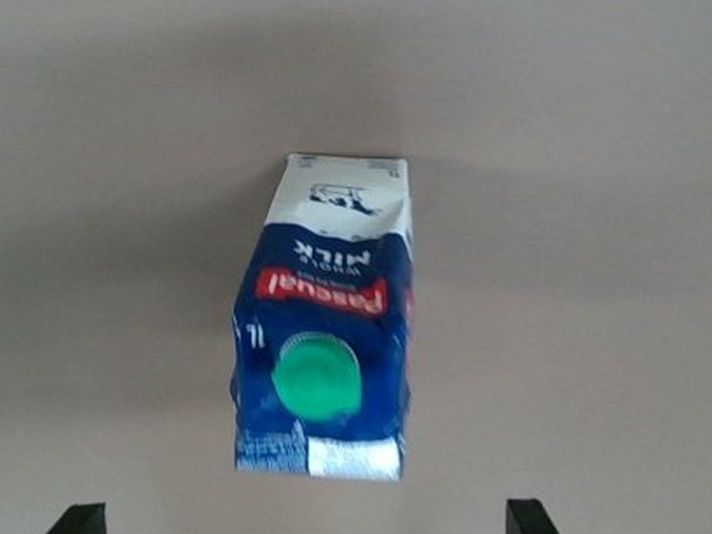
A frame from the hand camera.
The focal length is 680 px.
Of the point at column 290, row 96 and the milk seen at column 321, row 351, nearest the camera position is the milk seen at column 321, row 351.
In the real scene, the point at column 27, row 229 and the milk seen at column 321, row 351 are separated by 29.6cm, point to point.
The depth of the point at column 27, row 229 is 45.7cm.
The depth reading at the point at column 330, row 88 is 41.3cm.
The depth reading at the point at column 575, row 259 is 45.8cm.
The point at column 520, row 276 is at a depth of 46.5cm.
